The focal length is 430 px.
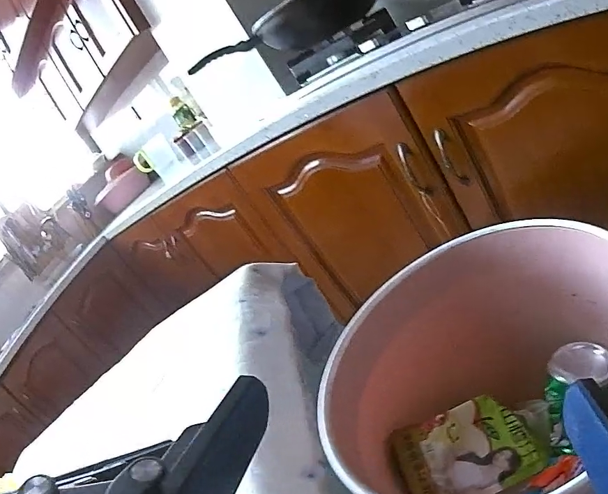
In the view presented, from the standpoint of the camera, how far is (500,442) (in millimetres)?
260

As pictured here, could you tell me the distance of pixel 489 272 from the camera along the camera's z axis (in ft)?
0.948

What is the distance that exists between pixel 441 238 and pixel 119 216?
1.474 meters

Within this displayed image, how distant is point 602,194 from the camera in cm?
55.8

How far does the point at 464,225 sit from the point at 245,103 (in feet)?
2.561

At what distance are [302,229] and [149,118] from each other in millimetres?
1326

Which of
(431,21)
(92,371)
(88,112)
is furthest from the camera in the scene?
(88,112)

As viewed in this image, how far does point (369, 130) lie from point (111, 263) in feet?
4.243

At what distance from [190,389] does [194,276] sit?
1.025m

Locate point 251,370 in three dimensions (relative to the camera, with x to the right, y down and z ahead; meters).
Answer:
(-0.050, 0.109, 0.373)

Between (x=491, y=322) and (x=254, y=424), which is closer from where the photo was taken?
(x=254, y=424)

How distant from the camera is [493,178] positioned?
0.657m

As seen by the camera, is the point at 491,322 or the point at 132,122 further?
the point at 132,122

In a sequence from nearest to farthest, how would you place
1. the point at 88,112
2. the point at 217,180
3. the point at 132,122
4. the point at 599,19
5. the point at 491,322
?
1. the point at 491,322
2. the point at 599,19
3. the point at 217,180
4. the point at 88,112
5. the point at 132,122

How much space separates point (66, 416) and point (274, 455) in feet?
1.801

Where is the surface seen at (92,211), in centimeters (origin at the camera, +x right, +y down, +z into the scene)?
(-106.8, -18.1, 195.1)

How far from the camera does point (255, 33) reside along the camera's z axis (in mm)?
909

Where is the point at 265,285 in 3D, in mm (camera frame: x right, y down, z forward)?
(-50, 49, 548)

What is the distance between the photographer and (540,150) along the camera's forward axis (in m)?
0.577

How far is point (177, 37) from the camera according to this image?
3.910 feet

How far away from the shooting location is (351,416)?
255 millimetres

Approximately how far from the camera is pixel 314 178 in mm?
857

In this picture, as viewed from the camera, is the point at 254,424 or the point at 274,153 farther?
the point at 274,153
